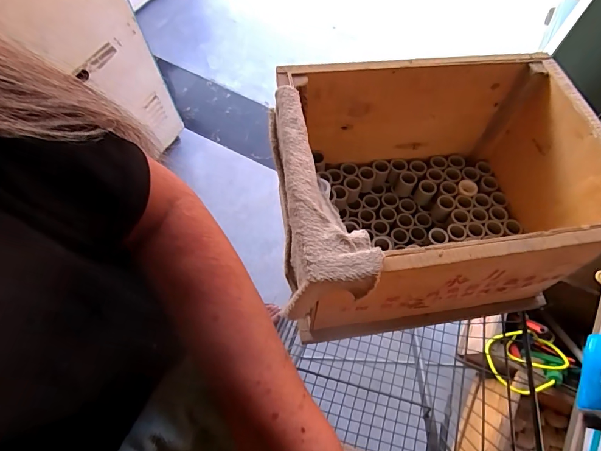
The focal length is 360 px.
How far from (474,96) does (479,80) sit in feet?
0.101

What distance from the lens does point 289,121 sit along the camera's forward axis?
0.438 metres

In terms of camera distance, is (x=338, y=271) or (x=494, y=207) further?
(x=494, y=207)

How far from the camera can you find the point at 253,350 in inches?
9.27

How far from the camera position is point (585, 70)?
1293 millimetres

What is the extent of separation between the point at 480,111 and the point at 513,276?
0.969ft

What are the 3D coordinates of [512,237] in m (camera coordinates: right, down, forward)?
(0.220, 0.013, 0.362)

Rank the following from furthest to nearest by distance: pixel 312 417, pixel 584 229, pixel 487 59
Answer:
pixel 487 59 → pixel 584 229 → pixel 312 417

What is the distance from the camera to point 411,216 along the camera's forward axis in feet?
2.112

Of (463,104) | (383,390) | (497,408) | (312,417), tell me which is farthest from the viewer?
(497,408)

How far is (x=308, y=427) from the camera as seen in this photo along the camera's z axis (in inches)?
8.46

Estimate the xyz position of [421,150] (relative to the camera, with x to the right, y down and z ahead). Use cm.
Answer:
(22.3, -13.6, 65.7)

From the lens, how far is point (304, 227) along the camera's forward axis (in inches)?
14.06

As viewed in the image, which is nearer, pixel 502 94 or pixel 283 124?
pixel 283 124

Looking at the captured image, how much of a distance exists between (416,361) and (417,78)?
2.143 ft

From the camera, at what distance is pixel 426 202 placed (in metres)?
0.652

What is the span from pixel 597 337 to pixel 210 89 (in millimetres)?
1821

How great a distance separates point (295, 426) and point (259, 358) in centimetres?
4.7

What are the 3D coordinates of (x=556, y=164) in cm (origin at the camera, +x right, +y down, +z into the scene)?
(37.3, -8.9, 51.0)

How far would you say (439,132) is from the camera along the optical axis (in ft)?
2.067

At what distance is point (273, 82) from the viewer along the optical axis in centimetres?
189.0

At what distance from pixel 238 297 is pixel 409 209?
19.33 inches

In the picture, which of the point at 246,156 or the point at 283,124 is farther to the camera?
the point at 246,156
